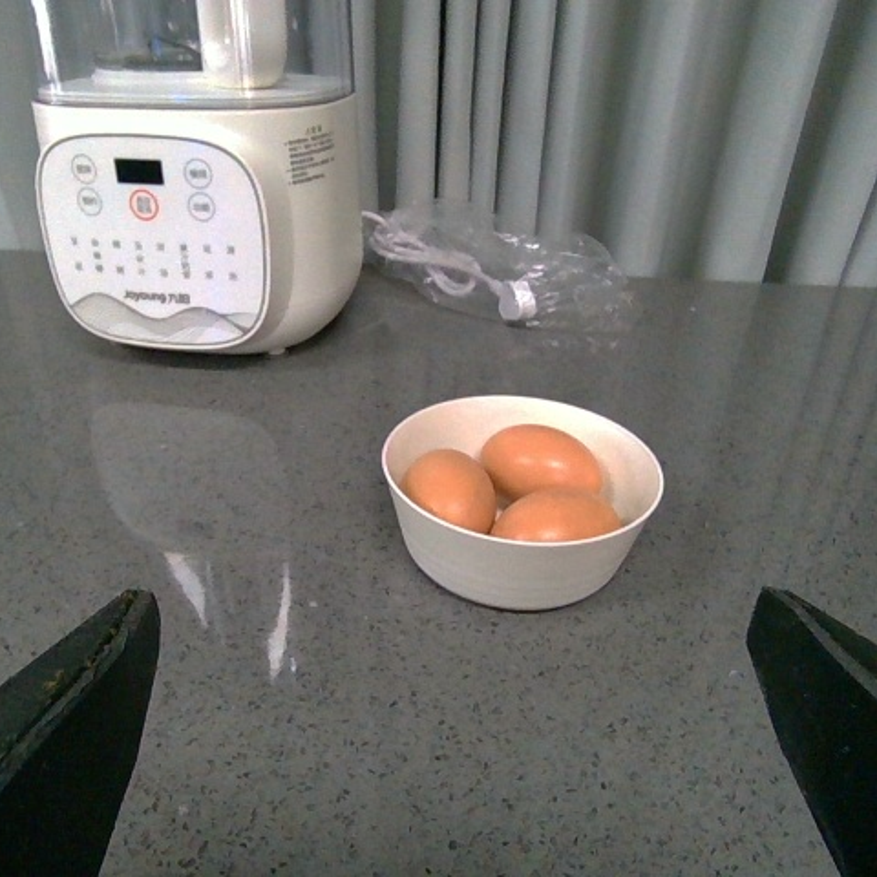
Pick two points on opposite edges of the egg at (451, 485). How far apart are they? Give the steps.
Actual size ≈ 4.1 cm
Opposite edges: (412, 466), (496, 507)
Apparent size = √((496 - 412)² + (507 - 466)²) = 93 px
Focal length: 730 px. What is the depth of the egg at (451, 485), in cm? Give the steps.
Distance = focal length · actual size / apparent size = 730 · 4.1 / 93 = 32.2 cm
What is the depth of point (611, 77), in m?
0.631
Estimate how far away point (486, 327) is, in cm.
57.2
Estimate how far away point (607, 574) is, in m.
0.298
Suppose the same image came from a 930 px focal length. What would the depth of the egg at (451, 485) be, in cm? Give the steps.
Distance = focal length · actual size / apparent size = 930 · 4.1 / 93 = 41.0 cm
